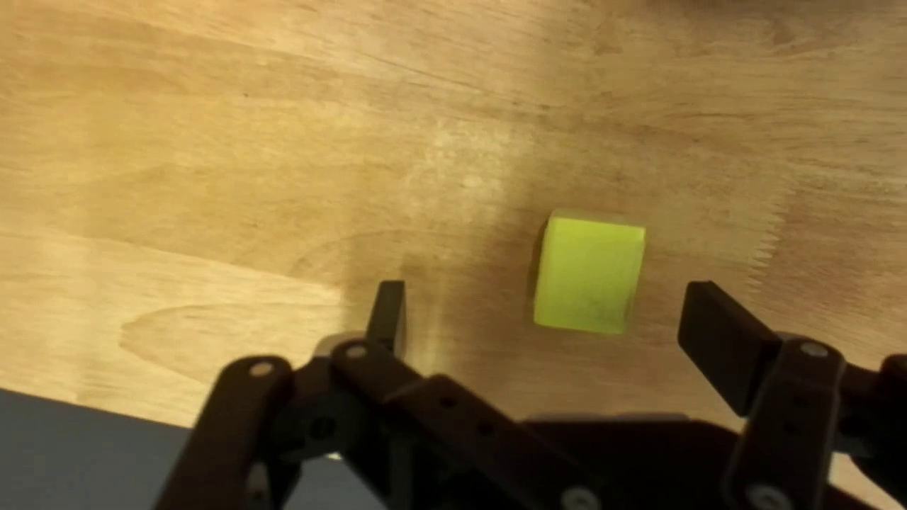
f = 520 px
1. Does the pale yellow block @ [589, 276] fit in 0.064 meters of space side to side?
Yep
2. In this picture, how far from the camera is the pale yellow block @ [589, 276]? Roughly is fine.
Around 15 centimeters
